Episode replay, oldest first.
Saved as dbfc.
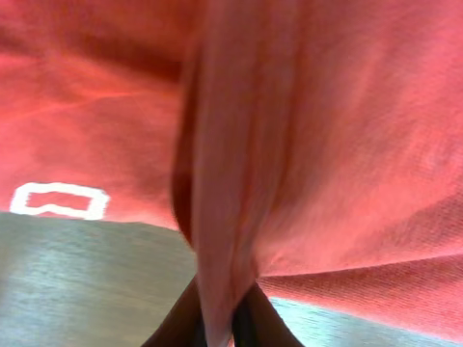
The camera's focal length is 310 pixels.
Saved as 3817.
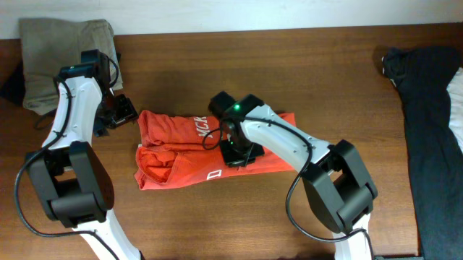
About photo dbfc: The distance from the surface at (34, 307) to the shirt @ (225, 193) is 0.172 metres.
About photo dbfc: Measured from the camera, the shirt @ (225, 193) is 0.115 metres away.
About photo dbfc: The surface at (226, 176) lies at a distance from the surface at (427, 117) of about 0.070 metres.
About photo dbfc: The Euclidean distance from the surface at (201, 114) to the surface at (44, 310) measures 0.182 metres.
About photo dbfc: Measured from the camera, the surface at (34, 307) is 0.199 metres away.
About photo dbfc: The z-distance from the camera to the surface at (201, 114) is 0.107 metres.
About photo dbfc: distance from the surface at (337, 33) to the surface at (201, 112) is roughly 0.048 metres
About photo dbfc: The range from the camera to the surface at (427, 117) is 0.104 metres.
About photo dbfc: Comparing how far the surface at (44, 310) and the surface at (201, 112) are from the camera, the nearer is the surface at (201, 112).
